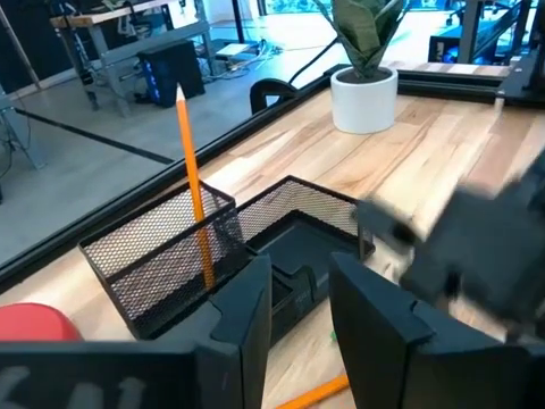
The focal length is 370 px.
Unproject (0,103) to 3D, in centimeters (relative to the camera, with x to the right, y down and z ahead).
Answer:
(-183.1, -67.7, 243.9)

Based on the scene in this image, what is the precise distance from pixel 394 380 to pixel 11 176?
10.448 feet

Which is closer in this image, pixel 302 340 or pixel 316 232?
pixel 302 340

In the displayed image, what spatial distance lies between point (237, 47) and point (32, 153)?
8.314 ft

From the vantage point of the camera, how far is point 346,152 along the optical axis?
50.9cm

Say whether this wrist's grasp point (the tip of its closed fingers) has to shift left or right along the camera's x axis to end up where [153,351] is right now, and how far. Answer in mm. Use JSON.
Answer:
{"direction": "left", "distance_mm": 20}

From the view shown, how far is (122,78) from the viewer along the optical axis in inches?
130.19

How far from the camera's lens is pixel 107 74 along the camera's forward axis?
313.9 cm

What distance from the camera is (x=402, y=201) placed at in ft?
1.32

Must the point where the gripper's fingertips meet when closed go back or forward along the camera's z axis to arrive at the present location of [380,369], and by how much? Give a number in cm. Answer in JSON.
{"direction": "back", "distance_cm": 4.0}

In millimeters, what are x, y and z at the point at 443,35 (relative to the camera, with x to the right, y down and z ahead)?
(1041, -1027, 2241)

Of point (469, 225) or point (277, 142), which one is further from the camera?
point (277, 142)

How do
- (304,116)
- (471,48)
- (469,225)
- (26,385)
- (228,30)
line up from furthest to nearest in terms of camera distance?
(228,30) → (471,48) → (304,116) → (469,225) → (26,385)

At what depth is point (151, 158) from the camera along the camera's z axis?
8.268 feet

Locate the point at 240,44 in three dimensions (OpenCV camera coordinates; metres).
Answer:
(-0.377, -1.855, 4.278)

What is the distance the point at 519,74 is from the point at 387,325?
67.6 cm

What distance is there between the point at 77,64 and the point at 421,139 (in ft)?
12.36

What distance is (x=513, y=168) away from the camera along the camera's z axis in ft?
1.38

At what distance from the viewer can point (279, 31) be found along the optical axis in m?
4.81

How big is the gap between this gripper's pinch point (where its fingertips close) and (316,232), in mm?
269

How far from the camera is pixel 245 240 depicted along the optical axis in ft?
1.19

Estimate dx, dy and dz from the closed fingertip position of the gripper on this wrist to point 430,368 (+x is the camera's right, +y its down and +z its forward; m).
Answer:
(0.014, 0.003, -0.057)

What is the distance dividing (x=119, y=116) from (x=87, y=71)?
655mm

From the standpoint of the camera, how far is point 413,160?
467 mm

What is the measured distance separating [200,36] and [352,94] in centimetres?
366.9

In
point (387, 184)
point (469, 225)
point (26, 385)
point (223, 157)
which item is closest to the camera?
point (26, 385)

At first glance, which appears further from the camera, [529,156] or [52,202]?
[52,202]
